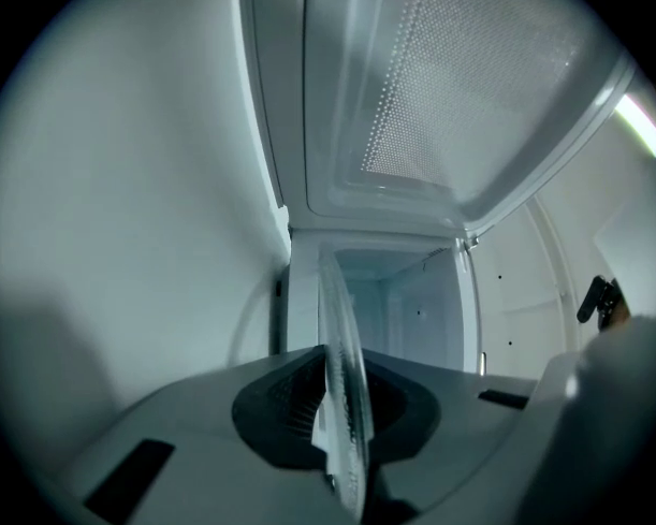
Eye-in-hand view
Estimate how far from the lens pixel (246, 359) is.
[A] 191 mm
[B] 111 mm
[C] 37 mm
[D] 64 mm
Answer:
[B]
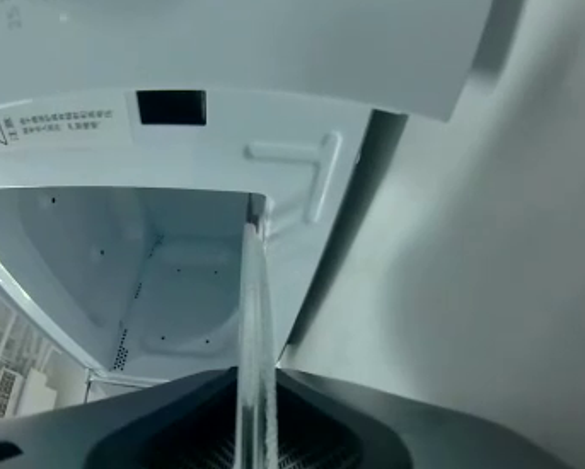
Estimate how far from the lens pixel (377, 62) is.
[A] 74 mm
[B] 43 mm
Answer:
[B]
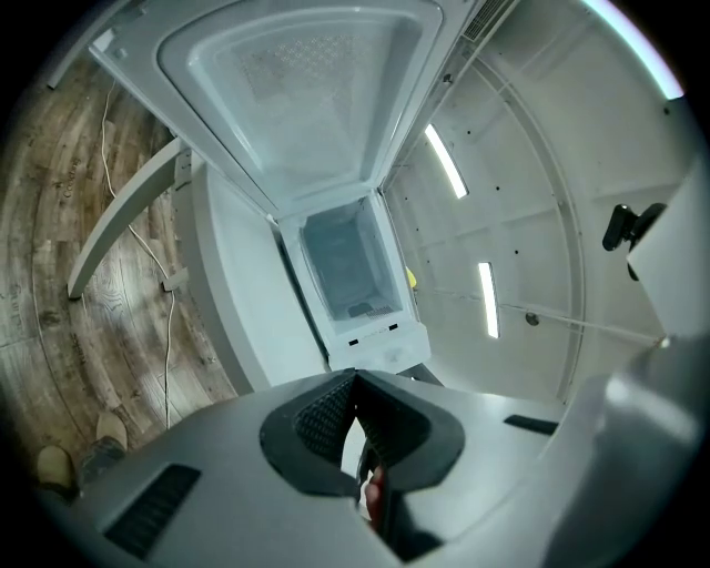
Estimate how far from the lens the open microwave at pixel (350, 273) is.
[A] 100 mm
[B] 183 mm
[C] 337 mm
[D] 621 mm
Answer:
[D]
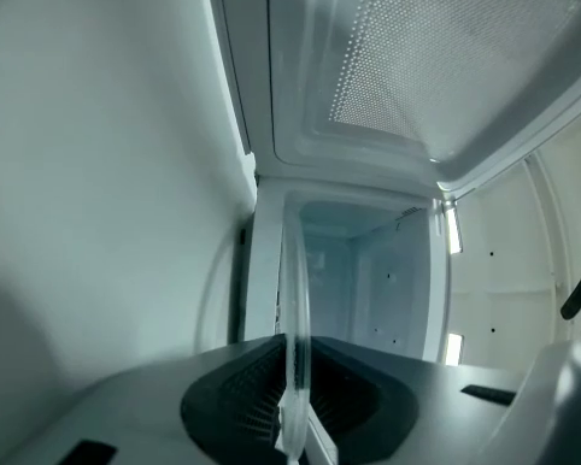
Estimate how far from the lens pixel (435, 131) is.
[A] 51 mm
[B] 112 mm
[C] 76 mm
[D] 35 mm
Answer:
[B]
